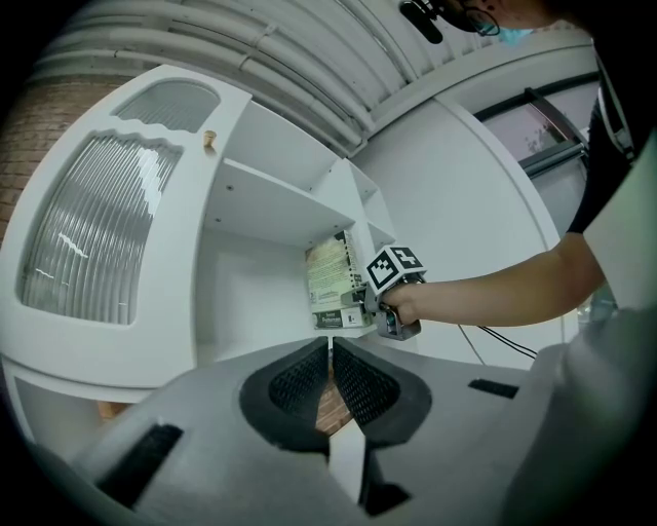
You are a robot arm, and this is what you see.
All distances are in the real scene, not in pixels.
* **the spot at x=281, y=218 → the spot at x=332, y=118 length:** 37.6 in.
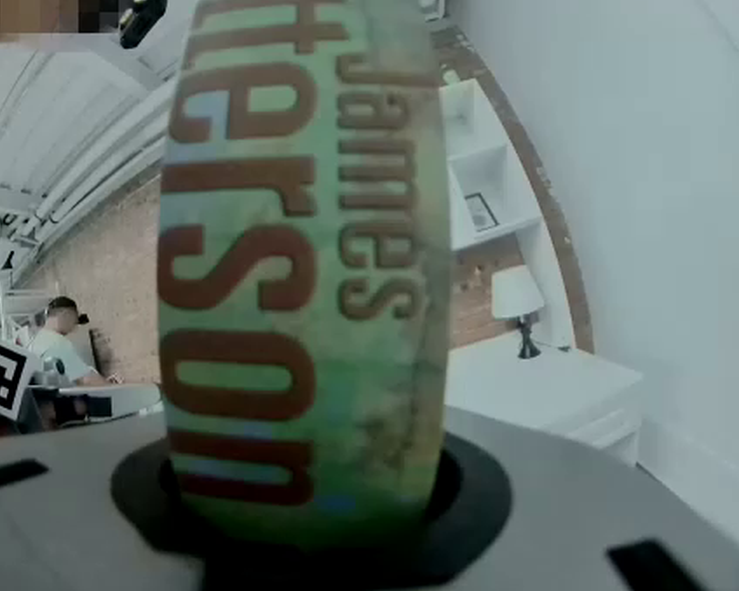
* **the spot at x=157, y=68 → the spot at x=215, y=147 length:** 81.7 in.
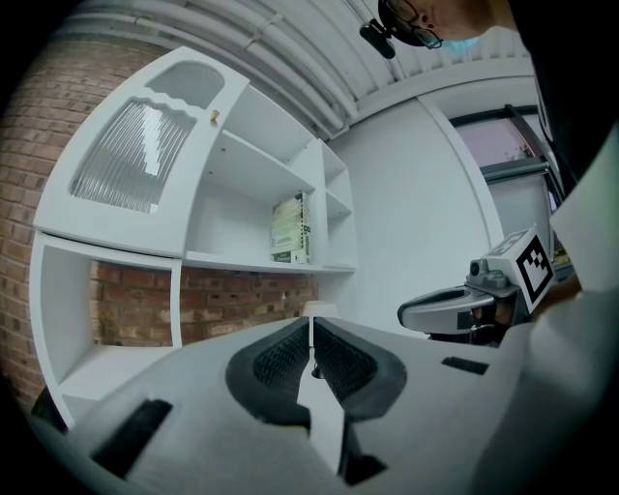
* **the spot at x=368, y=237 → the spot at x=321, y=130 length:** 41.7 in.
